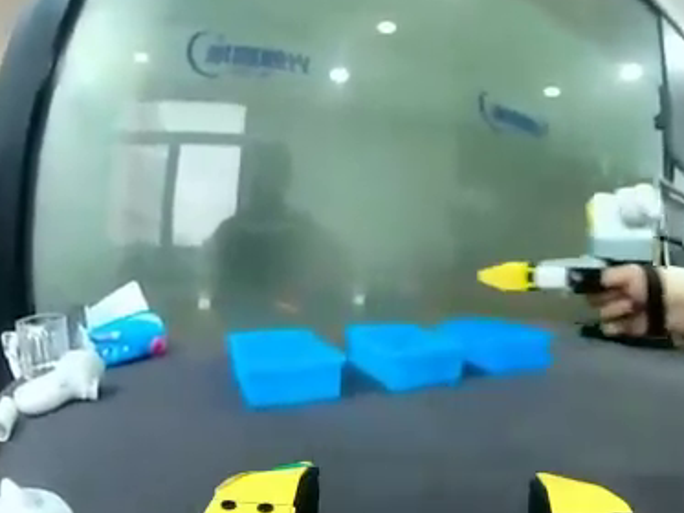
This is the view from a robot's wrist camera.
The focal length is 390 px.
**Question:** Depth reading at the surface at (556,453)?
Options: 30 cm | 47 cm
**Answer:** 30 cm

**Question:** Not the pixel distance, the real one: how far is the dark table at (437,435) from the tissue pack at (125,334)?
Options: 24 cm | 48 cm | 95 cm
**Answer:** 48 cm

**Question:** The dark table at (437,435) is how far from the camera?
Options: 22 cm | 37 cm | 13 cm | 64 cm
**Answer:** 37 cm

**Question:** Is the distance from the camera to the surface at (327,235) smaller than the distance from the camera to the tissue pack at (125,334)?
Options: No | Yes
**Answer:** No

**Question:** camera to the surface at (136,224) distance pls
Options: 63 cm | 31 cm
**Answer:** 63 cm

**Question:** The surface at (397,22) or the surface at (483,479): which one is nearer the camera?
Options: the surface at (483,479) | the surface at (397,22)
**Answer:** the surface at (483,479)

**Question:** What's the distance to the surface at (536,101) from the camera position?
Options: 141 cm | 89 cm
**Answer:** 89 cm

